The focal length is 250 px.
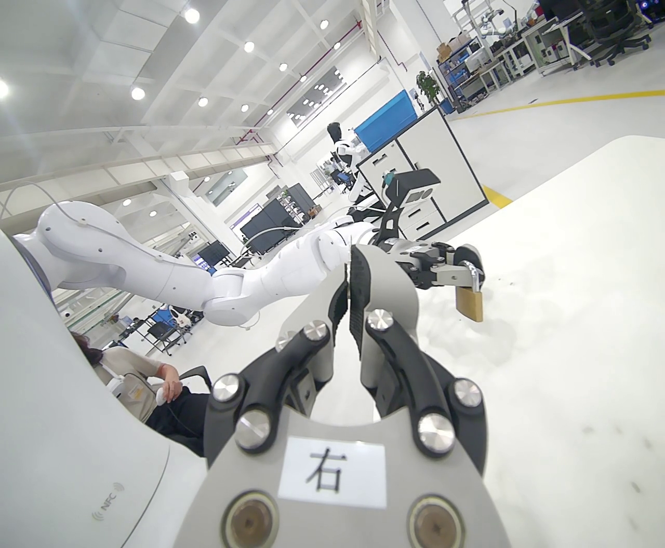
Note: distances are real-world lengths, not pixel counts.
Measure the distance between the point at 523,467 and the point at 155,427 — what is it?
4.492 feet

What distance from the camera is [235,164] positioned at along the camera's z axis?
661.5 cm

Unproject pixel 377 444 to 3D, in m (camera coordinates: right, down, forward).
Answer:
(0.010, 0.050, 0.064)

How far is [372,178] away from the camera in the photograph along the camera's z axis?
6.683 feet

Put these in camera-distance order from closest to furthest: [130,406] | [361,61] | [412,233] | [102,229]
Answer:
[102,229], [130,406], [412,233], [361,61]

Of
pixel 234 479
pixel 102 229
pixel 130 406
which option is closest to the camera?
pixel 234 479

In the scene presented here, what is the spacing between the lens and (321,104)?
6351mm

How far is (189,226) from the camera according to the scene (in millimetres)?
6248

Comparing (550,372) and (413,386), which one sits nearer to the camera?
(413,386)

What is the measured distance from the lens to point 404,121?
6.278 ft

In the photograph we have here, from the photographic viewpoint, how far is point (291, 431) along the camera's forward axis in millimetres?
68

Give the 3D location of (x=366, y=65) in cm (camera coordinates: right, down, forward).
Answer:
(65.5, -493.8, 612.4)

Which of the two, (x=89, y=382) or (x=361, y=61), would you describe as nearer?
(x=89, y=382)

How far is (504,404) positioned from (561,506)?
93 millimetres

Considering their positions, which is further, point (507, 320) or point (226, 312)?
point (226, 312)

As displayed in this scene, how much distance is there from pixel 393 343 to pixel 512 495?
219mm

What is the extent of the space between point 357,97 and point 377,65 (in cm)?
94.4

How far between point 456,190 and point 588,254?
6.251 ft

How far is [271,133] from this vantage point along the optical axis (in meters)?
6.93

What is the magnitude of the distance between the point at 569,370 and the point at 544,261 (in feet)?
0.59

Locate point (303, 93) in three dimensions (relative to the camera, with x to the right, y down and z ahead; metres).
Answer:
(-0.944, -4.364, 6.331)

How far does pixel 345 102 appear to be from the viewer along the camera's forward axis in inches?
249.24

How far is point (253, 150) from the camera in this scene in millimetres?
6850
